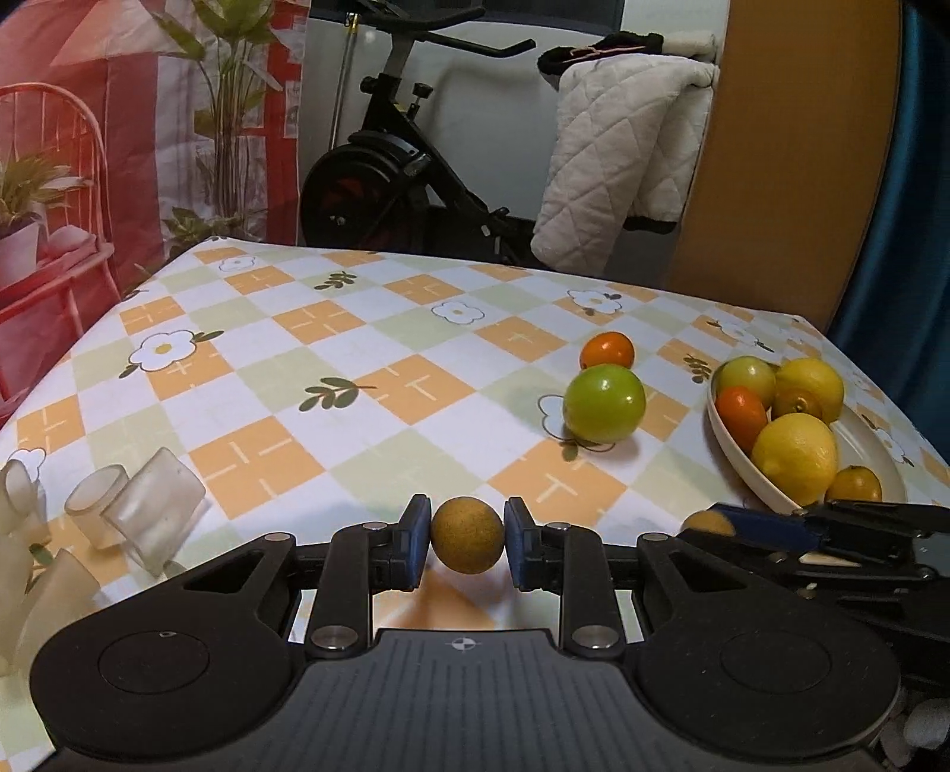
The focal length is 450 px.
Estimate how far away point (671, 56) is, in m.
0.620
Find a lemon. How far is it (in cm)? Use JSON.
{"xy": [796, 451], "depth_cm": 19.6}
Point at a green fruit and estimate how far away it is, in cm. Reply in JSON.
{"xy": [605, 403], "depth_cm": 23.1}
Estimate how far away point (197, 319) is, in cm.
31.1
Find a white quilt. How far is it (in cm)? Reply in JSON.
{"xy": [631, 113], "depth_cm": 64.3}
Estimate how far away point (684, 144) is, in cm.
68.2
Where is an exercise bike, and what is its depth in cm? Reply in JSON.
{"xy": [364, 196], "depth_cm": 114.7}
